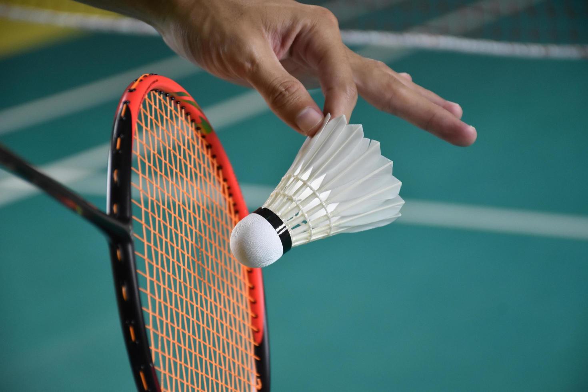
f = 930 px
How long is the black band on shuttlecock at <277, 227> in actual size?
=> About 1.0 inches, I think.
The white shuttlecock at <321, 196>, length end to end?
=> Roughly 3.6 inches at its longest.
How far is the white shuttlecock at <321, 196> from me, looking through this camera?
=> About 18.5 inches.
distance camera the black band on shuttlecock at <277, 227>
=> The black band on shuttlecock at <277, 227> sits about 17.8 inches away.
